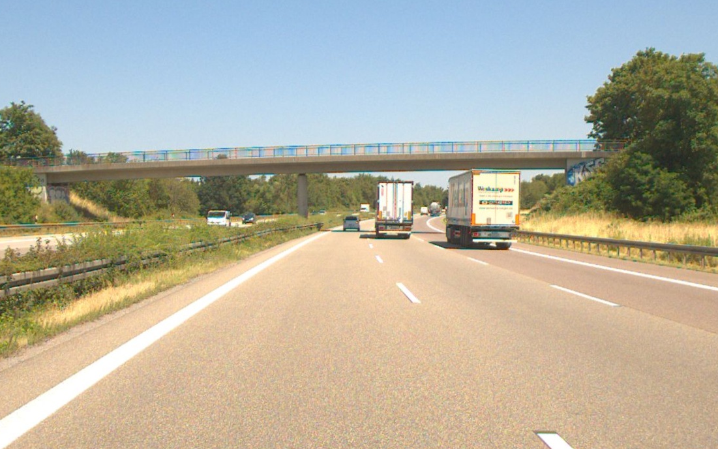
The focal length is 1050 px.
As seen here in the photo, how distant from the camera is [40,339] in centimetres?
1291

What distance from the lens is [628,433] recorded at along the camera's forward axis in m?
7.64

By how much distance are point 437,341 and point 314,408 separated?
4.88 meters

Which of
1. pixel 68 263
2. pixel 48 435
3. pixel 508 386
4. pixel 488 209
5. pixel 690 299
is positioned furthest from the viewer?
pixel 488 209

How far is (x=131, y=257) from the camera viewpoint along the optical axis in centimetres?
2388

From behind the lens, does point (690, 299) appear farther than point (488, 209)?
No

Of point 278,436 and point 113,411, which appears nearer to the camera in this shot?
point 278,436

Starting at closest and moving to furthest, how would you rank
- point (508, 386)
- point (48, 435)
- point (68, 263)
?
1. point (48, 435)
2. point (508, 386)
3. point (68, 263)

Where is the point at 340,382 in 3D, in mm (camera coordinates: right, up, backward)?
(-172, -1389, -9719)

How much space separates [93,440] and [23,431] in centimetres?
64

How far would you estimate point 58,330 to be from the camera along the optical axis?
13940 millimetres

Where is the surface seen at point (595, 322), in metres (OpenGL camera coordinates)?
(3.58, -1.42, -15.98)

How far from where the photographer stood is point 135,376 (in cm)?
1003

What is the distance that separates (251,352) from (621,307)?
358 inches

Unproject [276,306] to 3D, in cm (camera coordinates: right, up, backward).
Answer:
(-139, -132, -1774)

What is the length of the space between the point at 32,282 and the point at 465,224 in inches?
1755

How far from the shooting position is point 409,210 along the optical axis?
74477 mm

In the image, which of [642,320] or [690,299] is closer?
[642,320]

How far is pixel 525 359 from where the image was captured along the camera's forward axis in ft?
38.0

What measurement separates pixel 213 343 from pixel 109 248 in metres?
10.1

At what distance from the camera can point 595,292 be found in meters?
23.0

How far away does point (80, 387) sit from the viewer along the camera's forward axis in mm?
9378

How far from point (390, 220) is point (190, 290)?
5369 cm
